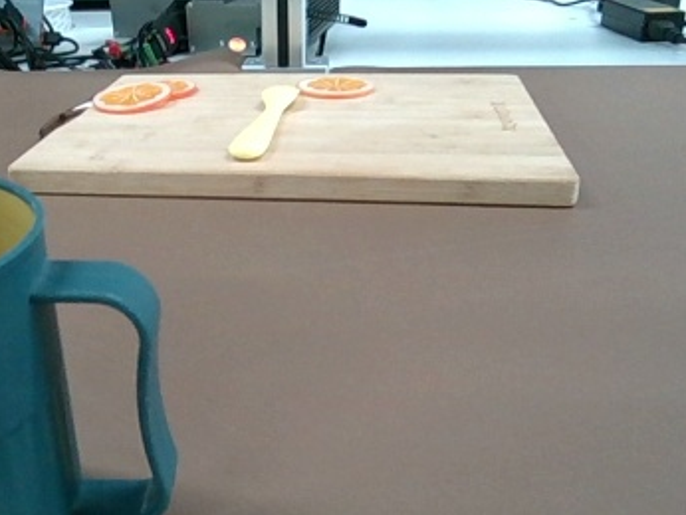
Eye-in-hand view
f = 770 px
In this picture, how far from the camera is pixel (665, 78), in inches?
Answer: Somewhere near 27.3 in.
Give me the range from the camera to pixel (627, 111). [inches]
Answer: The depth is 23.8 in.
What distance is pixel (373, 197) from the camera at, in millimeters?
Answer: 442 mm.
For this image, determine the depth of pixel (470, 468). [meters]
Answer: It's 0.246 m away.
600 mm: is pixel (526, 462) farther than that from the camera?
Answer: no
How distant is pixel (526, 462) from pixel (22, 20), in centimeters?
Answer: Approximately 80.4 cm.
